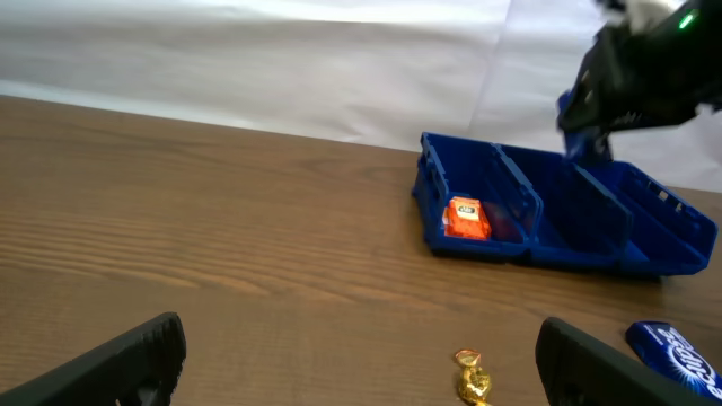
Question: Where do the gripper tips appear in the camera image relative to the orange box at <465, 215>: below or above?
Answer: The gripper tips appear below the orange box at <465, 215> in the camera image.

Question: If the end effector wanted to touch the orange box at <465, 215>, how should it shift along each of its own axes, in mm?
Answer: The TCP reaches the orange box at <465, 215> after a tool-frame translation of 120 millimeters to the right, 125 millimeters down and 305 millimeters forward.

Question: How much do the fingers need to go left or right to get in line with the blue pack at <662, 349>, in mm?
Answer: Lining my fingers up with the blue pack at <662, 349> takes a sideways move of 253 millimeters to the right.

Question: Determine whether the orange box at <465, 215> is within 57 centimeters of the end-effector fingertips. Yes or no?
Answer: Yes.

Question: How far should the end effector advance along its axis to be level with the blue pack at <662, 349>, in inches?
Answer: The fingertips would draw even with the blue pack at <662, 349> after a forward move of 6.0 inches.

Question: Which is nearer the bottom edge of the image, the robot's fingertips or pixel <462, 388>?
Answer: Pixel <462, 388> is closer to the bottom edge than the robot's fingertips.

